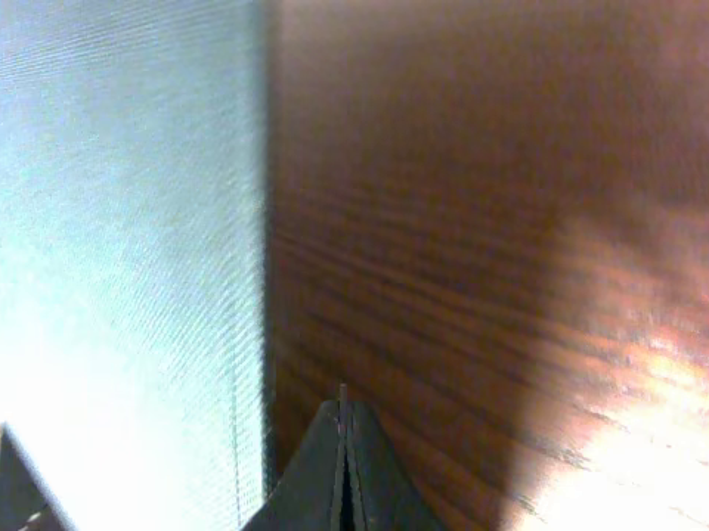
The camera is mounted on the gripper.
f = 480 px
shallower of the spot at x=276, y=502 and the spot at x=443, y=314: The spot at x=276, y=502
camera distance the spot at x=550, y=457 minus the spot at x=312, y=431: 0.063 metres
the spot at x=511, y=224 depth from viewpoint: 0.153 metres
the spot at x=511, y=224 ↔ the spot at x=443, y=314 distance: 0.038 metres
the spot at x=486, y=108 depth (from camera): 0.159 metres
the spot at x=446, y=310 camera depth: 0.165 metres
